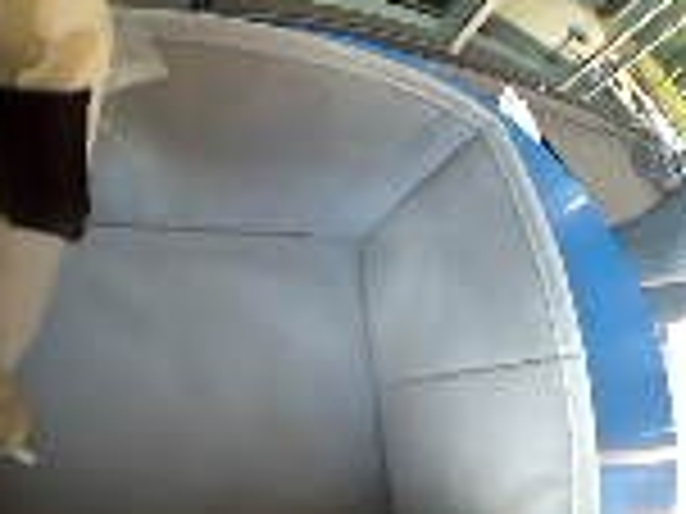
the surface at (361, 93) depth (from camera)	13 cm
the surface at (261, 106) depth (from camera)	13 cm
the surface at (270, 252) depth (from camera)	24 cm
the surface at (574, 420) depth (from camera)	10 cm
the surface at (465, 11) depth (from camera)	141 cm
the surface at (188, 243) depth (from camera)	22 cm
